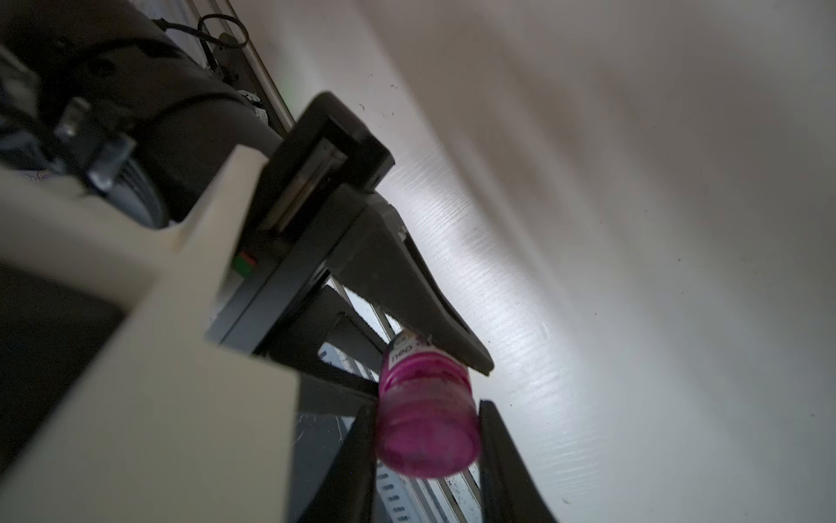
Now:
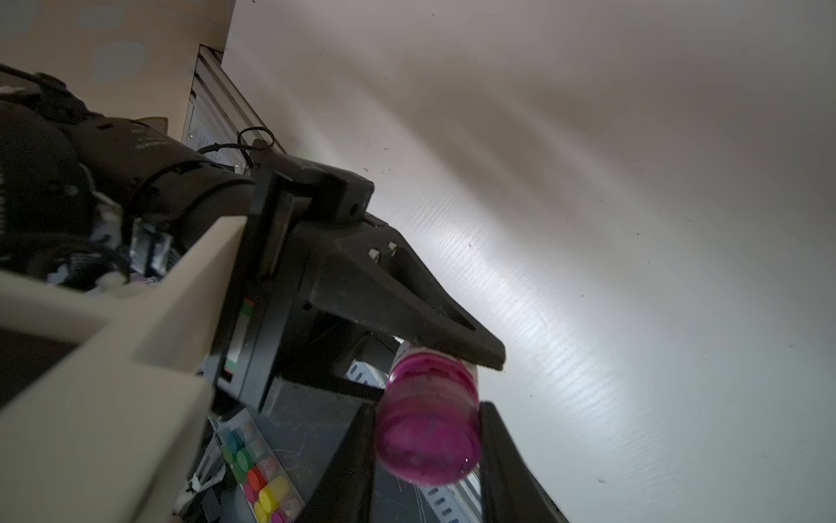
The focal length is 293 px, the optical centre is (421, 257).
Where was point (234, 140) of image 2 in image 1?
[192, 24]
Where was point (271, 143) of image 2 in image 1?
[242, 42]
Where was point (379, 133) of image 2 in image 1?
[387, 64]
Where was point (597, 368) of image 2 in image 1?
[589, 392]
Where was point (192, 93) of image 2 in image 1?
out of view
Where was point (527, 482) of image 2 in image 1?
on the gripper
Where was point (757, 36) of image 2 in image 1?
out of view
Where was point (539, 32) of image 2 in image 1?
out of view
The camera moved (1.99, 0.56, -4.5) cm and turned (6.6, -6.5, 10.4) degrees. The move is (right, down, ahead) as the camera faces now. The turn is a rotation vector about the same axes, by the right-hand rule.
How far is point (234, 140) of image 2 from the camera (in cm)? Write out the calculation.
Same point in image 1: (192, 24)
Lens distortion: small, but non-square pixels can throw off triangulation
Depth ~ 43.0 cm
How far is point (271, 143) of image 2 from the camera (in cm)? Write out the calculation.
Same point in image 1: (242, 42)
Lens distortion: small, but non-square pixels can throw off triangulation
Depth ~ 38.4 cm
